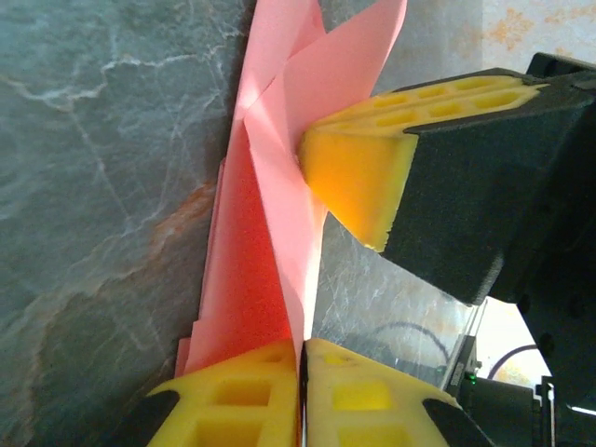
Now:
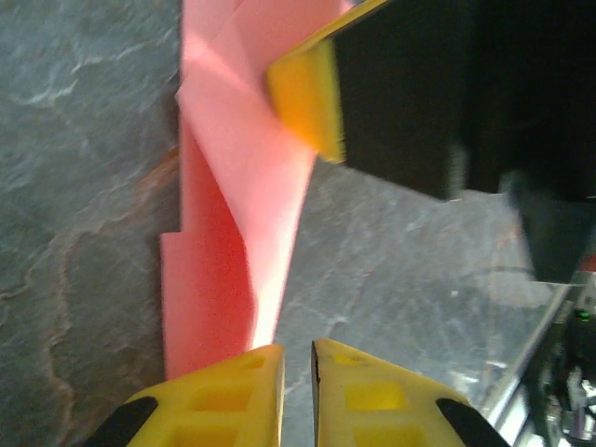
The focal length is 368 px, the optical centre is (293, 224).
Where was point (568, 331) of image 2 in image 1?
[462, 392]
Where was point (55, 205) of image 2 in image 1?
[45, 252]
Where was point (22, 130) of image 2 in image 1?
[21, 137]
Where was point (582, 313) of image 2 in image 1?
[470, 375]
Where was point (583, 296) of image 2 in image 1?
[469, 359]
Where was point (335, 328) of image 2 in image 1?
hidden
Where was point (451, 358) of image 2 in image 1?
hidden
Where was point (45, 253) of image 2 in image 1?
[16, 325]
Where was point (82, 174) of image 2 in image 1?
[89, 210]
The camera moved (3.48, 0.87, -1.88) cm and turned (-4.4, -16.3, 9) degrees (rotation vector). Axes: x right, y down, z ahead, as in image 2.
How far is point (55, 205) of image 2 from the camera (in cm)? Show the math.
In image 1: (45, 252)
Lens distortion: small
Without the rotation = (45, 252) rotated by (4.4, 16.3, -9) degrees = (180, 248)
Disparity in x = 180 - 55 = 125 px
Pixels from centre = 180 - 293 = -113 px
Depth = (focal length × move right - pixels from centre × move ahead) / disparity = (368 × 3.48 - (-113) × (-1.88)) / 125 = (1280.64 - 212.44) / 125 = 1068.2 / 125 = 8.5 cm
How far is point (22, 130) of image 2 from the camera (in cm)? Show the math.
In image 1: (21, 137)
Lens distortion: small
Without the rotation = (21, 137) rotated by (4.4, 16.3, -9) degrees = (144, 153)
Disparity in x = 144 - 22 = 122 px
Pixels from centre = 144 - 293 = -149 px
Depth = (focal length × move right - pixels from centre × move ahead) / disparity = (368 × 3.48 - (-149) × (-1.88)) / 122 = (1280.64 - 280.12) / 122 = 1000.52 / 122 = 8.2 cm
